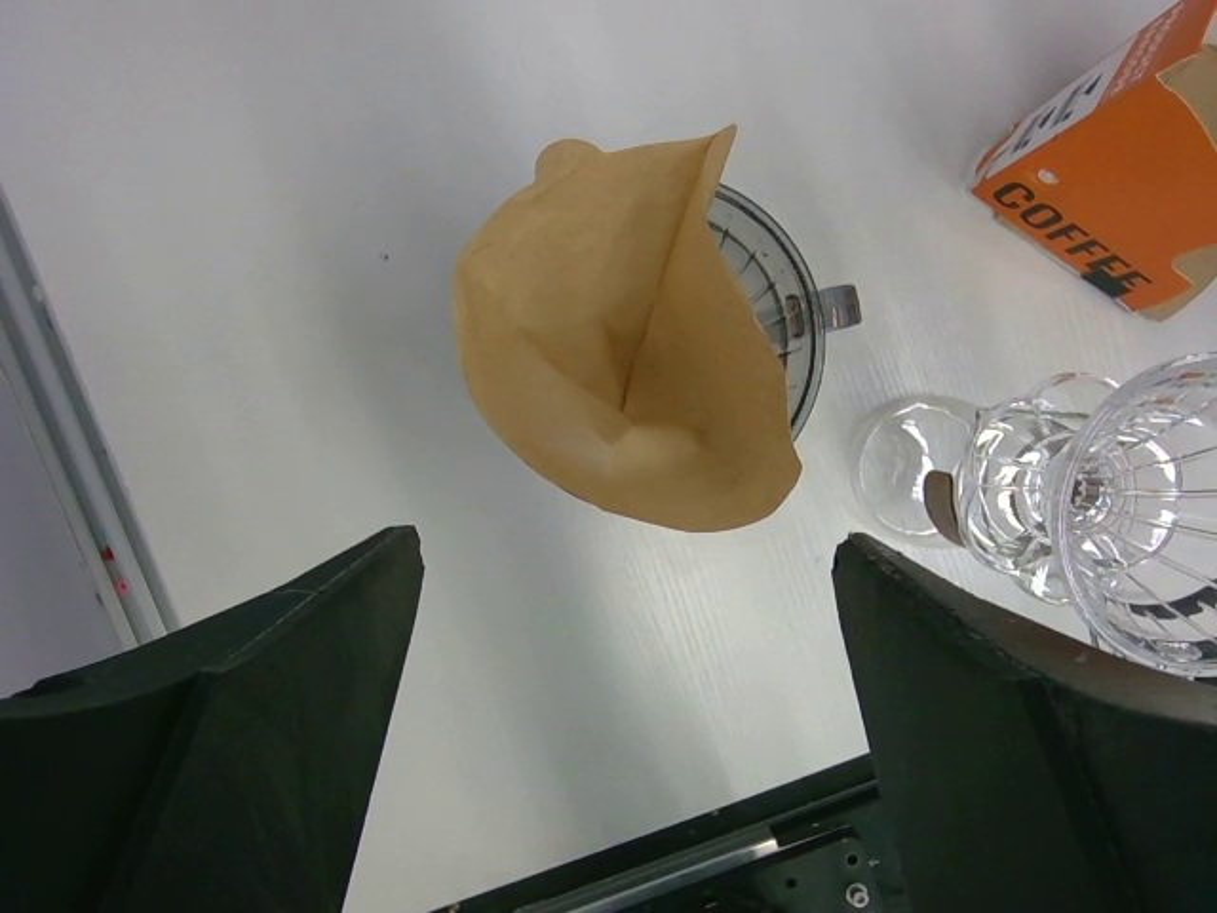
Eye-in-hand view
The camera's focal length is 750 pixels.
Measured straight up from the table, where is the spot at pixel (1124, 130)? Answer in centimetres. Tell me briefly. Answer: It's 10.2 cm up.
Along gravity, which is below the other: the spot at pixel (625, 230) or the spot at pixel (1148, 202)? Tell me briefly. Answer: It's the spot at pixel (1148, 202).
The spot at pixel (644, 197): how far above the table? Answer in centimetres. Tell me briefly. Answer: It's 22.9 cm up.
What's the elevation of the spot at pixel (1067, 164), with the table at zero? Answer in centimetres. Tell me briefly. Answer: It's 6.8 cm up.
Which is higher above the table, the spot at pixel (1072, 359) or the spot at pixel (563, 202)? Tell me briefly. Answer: It's the spot at pixel (563, 202).
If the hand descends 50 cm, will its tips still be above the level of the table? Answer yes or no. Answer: No
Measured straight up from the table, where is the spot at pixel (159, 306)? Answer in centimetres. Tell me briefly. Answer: Its height is 0.0 cm.
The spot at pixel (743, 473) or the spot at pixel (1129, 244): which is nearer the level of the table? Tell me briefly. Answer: The spot at pixel (1129, 244) is lower.
